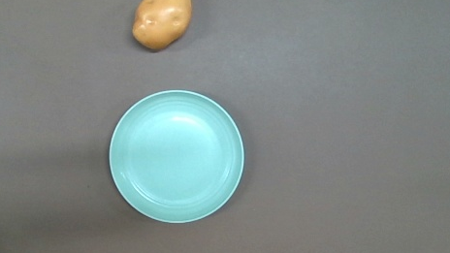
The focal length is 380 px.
When grasped by the same hand, would the potato stick out further from the fingers than the green plate at (176, 156)?
no
Shooting from very close at one fixed distance, which of the green plate at (176, 156) or the potato would need fewer photos stitched together to cover all of it?
the potato
